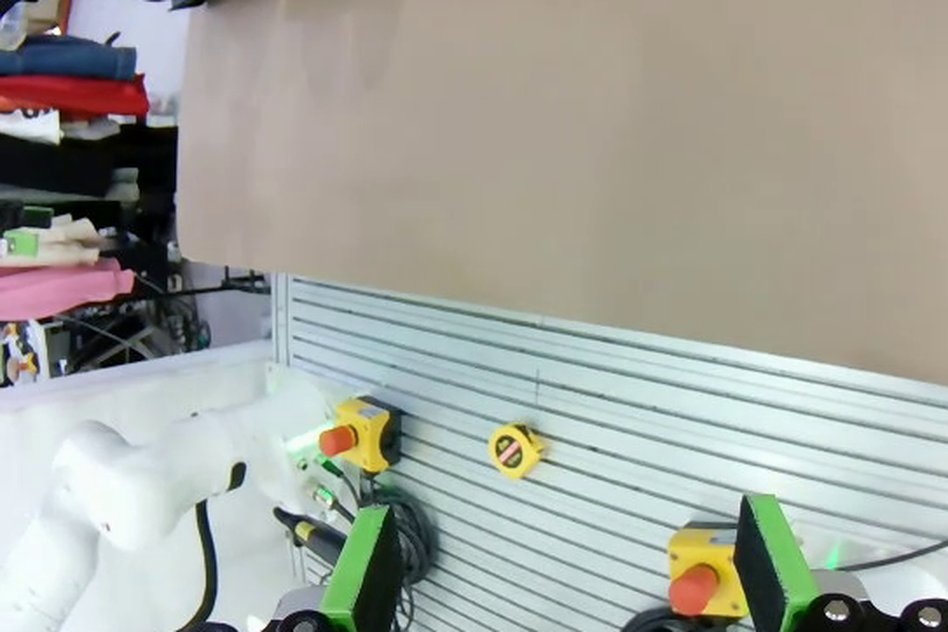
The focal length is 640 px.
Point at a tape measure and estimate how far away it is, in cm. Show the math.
Position in the image: (514, 444)
Edge pixels: (496, 430), (533, 467)
Apparent size = √((533 - 496)² + (467 - 430)²) = 52 px
Real size ≈ 5.9 cm
Depth = focal length · real size / apparent size = 640 · 5.9 / 52 = 72.6 cm
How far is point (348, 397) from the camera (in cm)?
88.3
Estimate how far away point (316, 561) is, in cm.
98.7
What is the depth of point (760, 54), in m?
0.385
